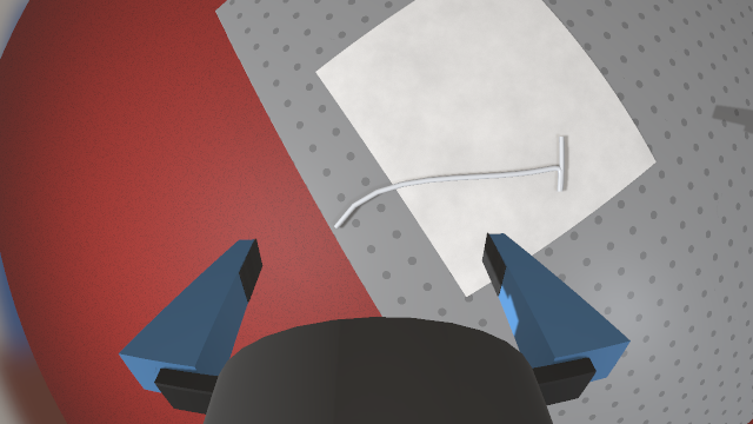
### How far does the point at 488,83 sit from the gripper fingertips? Give it in centimeters.
Around 35 centimeters, I'd say.

### Along the tool's pointing axis, how far past the tip is the point at 651,211? Give it in centimeters.
Roughly 19 centimeters.

### how much to move the arm left or right and up or down so it lines up with the point at 465,100
Give it in centimeters.
Just 12 centimeters right and 0 centimeters up.

### How far away from the viewer does the point at 465,100 sit? Give it in centimeters.
That's 41 centimeters.

### right of the claw: the point at 651,211? True or false?
True

